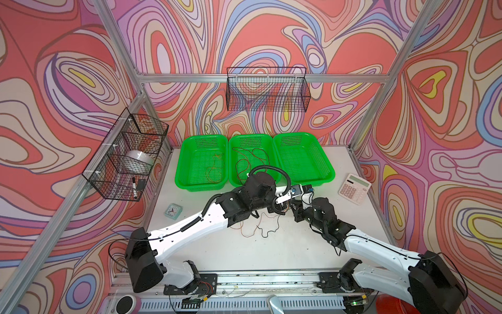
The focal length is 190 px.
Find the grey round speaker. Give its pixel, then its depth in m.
(126, 304), 0.658 m
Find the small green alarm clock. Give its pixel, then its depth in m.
(173, 211), 0.919 m
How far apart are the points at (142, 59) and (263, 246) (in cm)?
99.8
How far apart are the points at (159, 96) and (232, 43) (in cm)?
46.1
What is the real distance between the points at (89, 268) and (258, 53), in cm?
104.9
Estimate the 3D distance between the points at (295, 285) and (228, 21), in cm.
109.5
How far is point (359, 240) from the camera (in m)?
0.558
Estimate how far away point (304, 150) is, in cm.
121.7
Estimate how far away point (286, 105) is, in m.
1.067
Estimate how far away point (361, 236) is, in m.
0.567
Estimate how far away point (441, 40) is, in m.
0.692
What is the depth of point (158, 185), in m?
1.095
